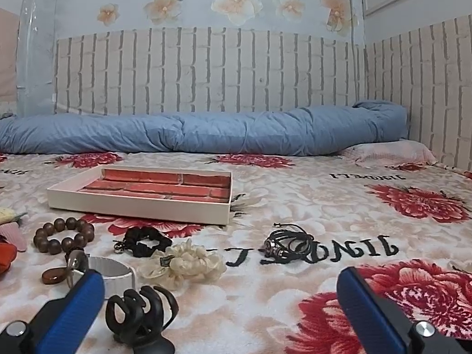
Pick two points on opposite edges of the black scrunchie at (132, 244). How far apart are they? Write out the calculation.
Physical size ≈ 7.1 cm
Opposite edges: (116, 243), (172, 240)
Size in the image = √((172 − 116)² + (243 − 240)²) = 56 px
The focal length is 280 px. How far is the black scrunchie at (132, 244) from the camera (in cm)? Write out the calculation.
Distance = focal length × physical size / size in the image = 280 × 7.1 / 56 = 35.5 cm
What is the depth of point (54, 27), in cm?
127.5
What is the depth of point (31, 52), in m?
1.281
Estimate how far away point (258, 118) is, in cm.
114.7
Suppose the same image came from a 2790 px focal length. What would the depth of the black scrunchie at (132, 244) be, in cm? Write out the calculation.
Distance = focal length × physical size / size in the image = 2790 × 7.1 / 56 = 353.7 cm
